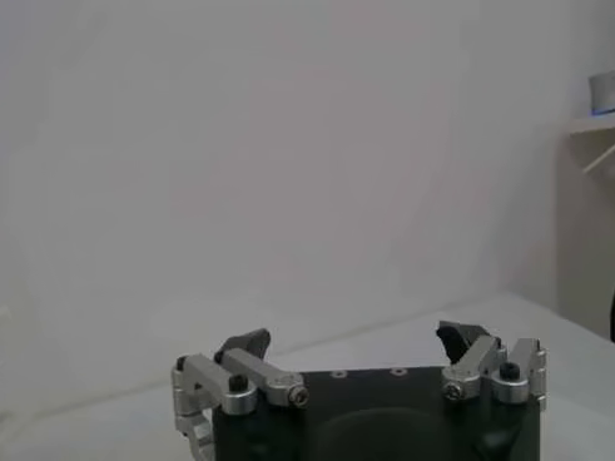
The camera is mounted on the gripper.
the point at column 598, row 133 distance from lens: 0.50 metres
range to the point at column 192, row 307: 0.55 metres
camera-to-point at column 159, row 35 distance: 0.49 metres
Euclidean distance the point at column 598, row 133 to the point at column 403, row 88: 0.25 metres
